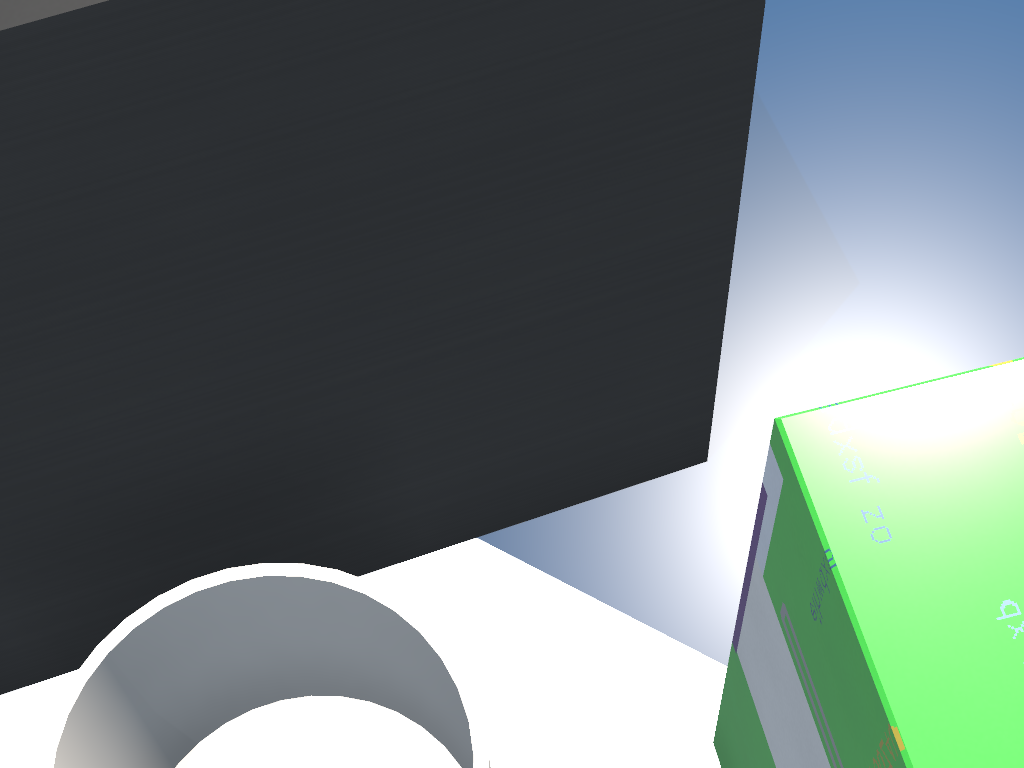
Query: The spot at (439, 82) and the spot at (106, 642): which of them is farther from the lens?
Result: the spot at (106, 642)
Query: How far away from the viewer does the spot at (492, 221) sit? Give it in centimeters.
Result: about 34.3 centimetres
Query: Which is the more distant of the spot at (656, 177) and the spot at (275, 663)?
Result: the spot at (275, 663)
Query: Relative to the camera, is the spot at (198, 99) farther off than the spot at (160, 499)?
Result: no
